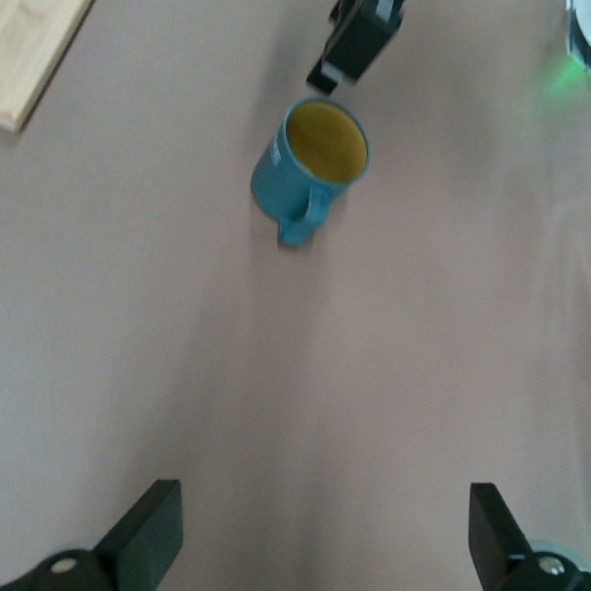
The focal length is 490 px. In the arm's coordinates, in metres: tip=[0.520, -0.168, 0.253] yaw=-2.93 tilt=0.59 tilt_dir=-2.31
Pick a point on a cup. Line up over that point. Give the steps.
Cup: at (319, 151)
Spot straight below the gripper: (188, 457)
Offset right in the picture ≈ 0.092 m
Offset up in the picture ≈ 0.271 m
Picture right, in the arm's axes = (cos(yaw), sin(yaw)) = (cos(-2.93), sin(-2.93)) = (-0.978, -0.210)
Picture up, in the arm's axes = (-sin(yaw), cos(yaw)) = (0.210, -0.978)
Move = offset right × picture right + offset up × picture up = 0.092 × (-0.978, -0.210) + 0.271 × (0.210, -0.978) = (-0.033, -0.284) m
Target = tip + move = (0.520, -0.168) + (-0.033, -0.284) = (0.487, -0.452) m
Length of the move = √((-0.033)² + (-0.284)²) = 0.286 m
Lined up before moving (within 0.02 m)? 0.286 ≥ 0.02, so no
